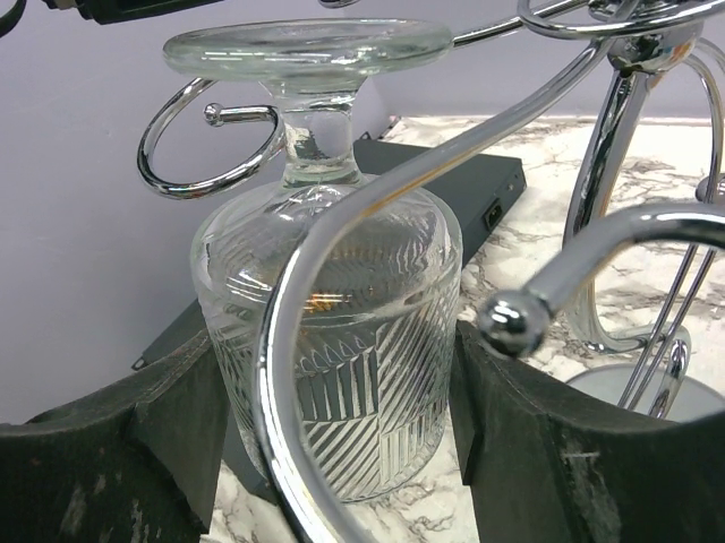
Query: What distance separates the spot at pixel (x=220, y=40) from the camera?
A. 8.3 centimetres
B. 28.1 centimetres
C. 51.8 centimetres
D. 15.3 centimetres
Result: A. 8.3 centimetres
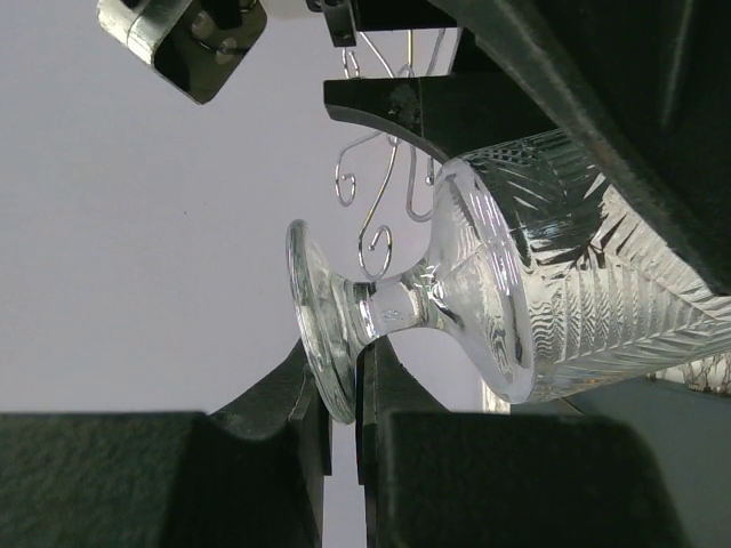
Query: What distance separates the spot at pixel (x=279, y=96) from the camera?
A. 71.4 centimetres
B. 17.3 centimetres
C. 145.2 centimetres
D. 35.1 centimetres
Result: A. 71.4 centimetres
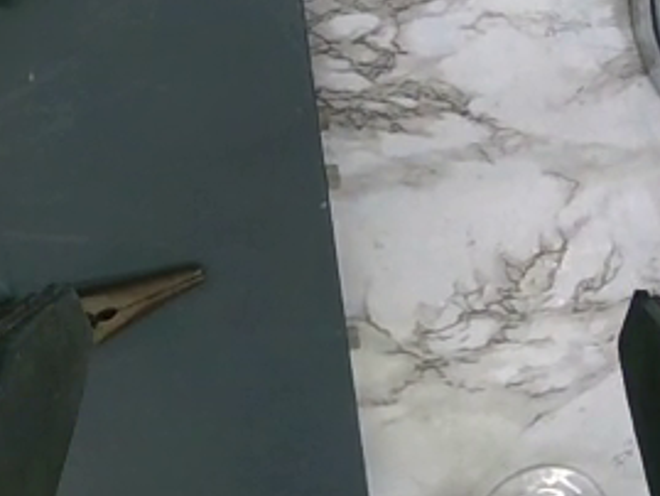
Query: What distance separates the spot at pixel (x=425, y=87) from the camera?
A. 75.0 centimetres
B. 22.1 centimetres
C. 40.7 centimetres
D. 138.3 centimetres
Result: C. 40.7 centimetres
